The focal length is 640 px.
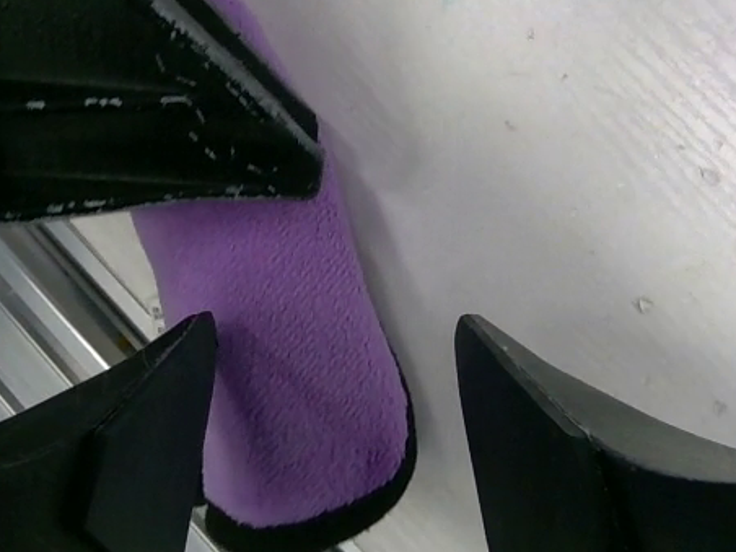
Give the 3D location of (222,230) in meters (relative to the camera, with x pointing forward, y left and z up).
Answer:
(0.154, 0.035, 0.011)

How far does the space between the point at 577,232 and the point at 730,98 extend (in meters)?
0.047

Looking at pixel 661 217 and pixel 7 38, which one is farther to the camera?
pixel 661 217

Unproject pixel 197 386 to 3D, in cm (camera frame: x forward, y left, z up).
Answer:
(13.1, 3.5, -2.3)

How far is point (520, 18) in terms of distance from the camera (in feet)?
0.543

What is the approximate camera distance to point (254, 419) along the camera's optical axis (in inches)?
6.02

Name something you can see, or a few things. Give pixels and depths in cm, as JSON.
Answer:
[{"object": "purple towel", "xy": [295, 324], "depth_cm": 15.4}]

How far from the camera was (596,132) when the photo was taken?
165 mm

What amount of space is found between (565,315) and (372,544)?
0.096m

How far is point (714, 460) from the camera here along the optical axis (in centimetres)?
7.0

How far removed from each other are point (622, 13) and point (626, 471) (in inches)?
5.19

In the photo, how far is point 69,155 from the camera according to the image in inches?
5.05

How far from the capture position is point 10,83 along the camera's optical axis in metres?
0.116

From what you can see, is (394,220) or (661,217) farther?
(394,220)

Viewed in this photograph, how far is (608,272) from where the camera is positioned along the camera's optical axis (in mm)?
170

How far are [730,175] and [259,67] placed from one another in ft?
0.383

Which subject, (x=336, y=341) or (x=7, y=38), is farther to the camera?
(x=336, y=341)

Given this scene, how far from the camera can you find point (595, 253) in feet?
0.559
